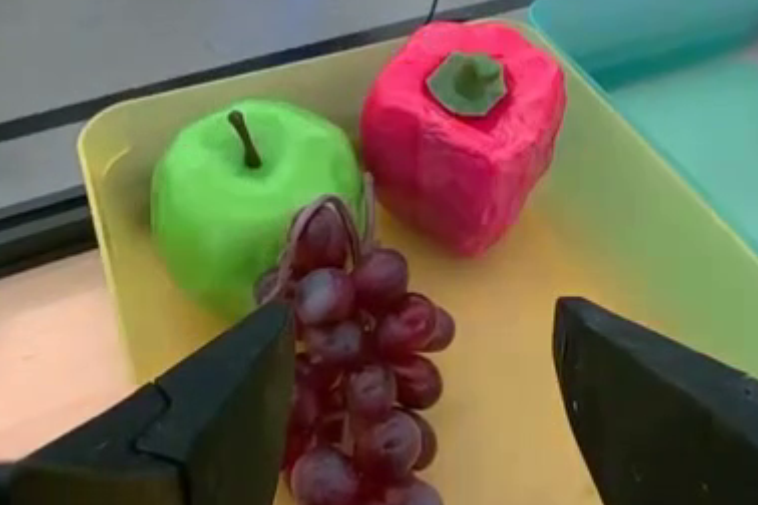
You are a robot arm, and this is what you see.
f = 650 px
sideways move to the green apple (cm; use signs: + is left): +4.4
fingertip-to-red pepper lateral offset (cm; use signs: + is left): -2.4
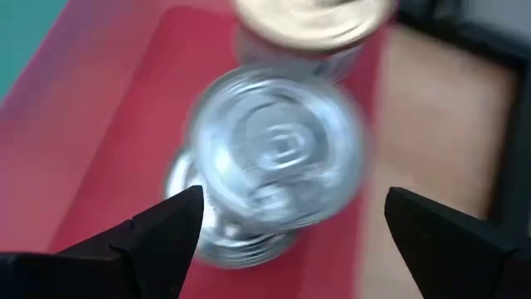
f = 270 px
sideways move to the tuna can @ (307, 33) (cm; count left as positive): -1.0
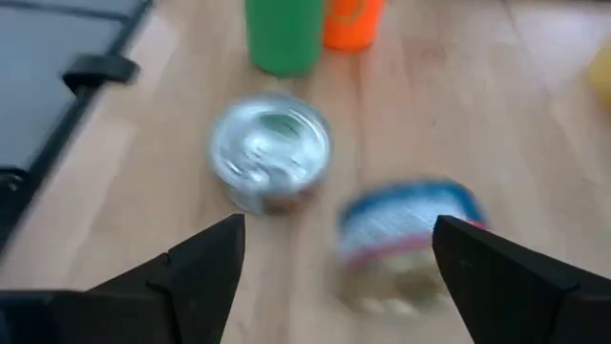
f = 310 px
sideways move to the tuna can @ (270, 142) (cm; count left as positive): +3.5
